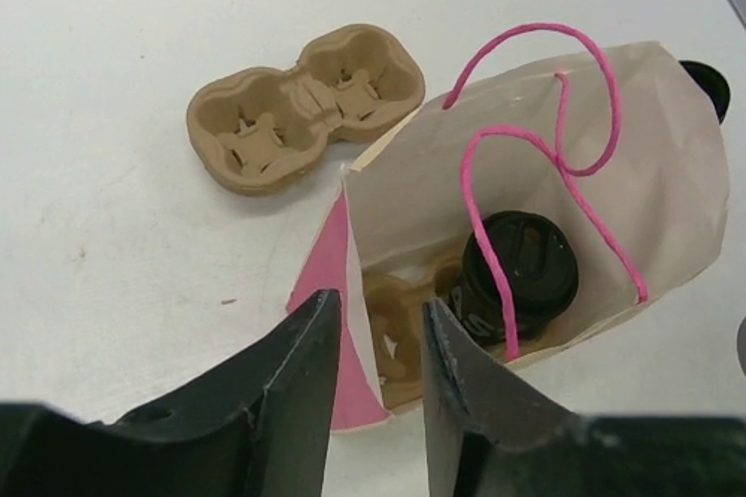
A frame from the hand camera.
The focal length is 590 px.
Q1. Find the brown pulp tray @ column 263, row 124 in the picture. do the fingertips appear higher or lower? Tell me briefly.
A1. The fingertips are lower in the picture.

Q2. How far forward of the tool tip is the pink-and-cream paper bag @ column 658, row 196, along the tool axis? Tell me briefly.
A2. 162 millimetres from the fingertips.

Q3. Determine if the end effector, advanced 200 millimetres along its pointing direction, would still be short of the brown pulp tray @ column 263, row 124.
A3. yes

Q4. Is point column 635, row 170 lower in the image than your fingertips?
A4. No.

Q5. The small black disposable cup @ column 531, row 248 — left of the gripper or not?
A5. no

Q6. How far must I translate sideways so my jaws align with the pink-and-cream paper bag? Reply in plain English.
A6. 158 millimetres to the right to line up with the pink-and-cream paper bag.

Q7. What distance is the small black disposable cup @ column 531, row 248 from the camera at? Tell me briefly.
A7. Approximately 431 millimetres.

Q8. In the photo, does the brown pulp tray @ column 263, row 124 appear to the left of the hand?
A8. yes

